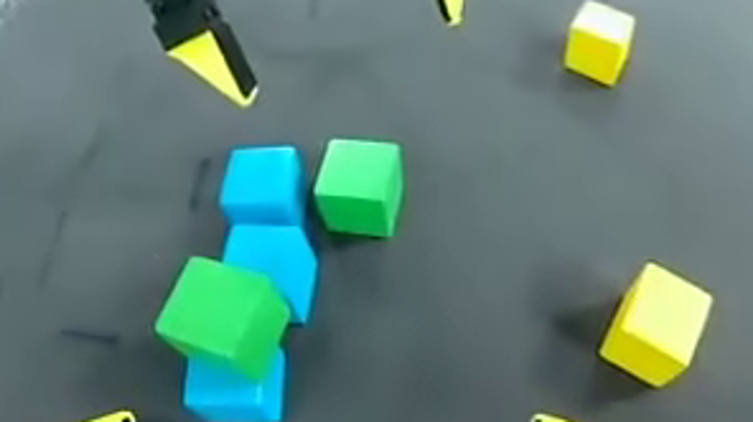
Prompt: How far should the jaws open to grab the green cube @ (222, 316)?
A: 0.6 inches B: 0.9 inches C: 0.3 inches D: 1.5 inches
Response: D: 1.5 inches

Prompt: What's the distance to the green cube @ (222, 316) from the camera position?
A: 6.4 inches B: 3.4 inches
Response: A: 6.4 inches

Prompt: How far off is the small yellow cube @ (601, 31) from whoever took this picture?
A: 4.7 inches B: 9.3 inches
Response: B: 9.3 inches

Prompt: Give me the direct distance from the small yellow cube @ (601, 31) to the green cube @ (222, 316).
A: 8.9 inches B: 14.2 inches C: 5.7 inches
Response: A: 8.9 inches

